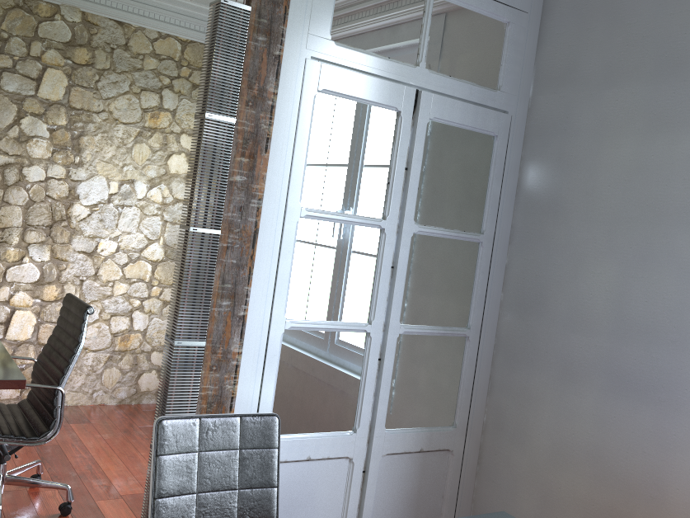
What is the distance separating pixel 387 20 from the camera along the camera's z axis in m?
4.26

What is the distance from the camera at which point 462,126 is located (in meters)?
3.16

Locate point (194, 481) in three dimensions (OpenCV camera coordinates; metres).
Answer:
(-0.46, 0.68, 2.28)

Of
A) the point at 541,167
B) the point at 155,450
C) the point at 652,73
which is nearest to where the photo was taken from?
the point at 155,450

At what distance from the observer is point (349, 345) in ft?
9.76

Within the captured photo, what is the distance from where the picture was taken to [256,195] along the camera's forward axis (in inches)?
104

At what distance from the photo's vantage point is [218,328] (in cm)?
263

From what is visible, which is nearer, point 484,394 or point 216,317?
point 216,317

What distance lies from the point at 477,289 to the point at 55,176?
324 centimetres

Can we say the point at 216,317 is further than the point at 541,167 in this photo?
No

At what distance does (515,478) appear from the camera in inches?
127

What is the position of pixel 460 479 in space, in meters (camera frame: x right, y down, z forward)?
(0.53, 1.01, 3.38)

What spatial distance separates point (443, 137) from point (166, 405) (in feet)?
5.13

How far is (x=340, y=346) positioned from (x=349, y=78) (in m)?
1.06

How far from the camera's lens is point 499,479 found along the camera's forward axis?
3.31 meters

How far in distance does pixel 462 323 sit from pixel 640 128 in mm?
1117

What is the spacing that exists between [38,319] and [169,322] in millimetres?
2952

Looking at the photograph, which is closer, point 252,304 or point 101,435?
point 252,304

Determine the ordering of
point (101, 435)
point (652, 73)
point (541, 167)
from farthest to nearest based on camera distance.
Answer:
point (101, 435) → point (541, 167) → point (652, 73)

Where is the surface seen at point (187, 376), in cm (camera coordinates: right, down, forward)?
(-56, 41, 260)

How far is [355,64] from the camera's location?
9.25ft

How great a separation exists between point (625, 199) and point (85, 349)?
13.0ft

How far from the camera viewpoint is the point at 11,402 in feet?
16.8
